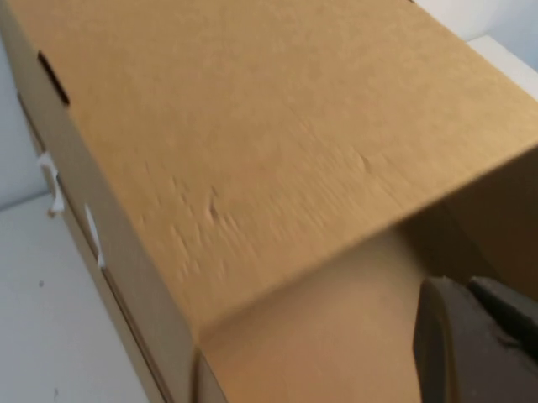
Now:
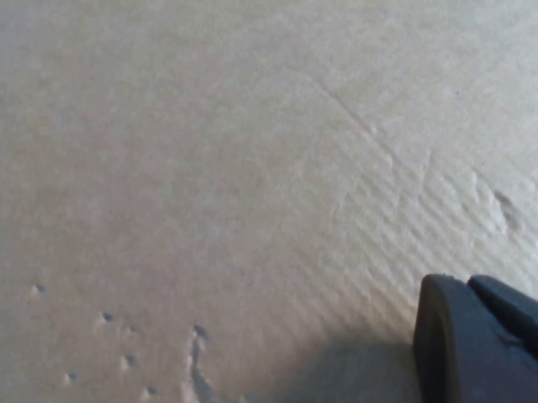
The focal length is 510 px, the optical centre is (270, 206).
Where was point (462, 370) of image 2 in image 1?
on the gripper
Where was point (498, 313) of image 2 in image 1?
on the gripper
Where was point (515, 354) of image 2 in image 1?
on the gripper
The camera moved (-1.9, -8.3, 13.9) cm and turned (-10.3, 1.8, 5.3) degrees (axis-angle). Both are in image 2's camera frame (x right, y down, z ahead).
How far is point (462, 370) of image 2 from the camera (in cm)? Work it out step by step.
Match in image 1: it moves with the camera, so can't triangulate
Depth by eye: about 8.0 cm
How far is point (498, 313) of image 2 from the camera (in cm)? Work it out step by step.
Match in image 1: it moves with the camera, so can't triangulate
Depth by eye: about 9.9 cm
